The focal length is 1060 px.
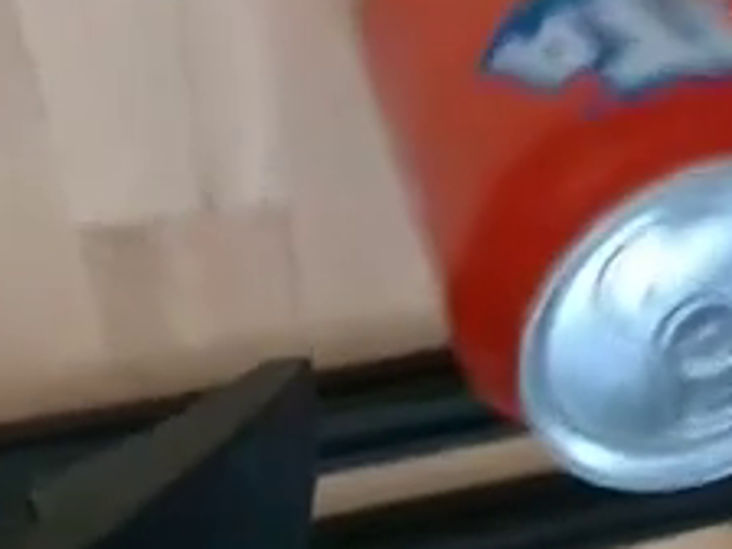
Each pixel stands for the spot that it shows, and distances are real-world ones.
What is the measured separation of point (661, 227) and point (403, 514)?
0.216 metres

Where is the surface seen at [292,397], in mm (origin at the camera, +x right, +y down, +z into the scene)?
(-6, 11, 102)

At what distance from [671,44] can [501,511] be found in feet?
0.728

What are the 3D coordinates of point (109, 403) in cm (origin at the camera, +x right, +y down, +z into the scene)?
(-6.8, 3.5, 31.0)

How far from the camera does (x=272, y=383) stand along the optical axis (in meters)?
0.104

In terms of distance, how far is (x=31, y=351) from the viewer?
11.62 inches

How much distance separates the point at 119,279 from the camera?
28.6 centimetres

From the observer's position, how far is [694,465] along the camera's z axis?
17.7 centimetres

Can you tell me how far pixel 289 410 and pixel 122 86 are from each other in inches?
6.77

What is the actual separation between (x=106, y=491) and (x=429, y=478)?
0.264 metres

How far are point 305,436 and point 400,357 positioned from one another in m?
0.210

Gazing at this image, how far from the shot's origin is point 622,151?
145 millimetres

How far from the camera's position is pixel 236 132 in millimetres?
266

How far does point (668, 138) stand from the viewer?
0.144 meters

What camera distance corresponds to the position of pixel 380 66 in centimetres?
21.7

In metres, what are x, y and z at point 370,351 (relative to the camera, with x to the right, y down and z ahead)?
(0.003, 0.022, 0.313)

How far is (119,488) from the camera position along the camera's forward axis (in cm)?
8.2

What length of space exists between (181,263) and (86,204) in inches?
1.10
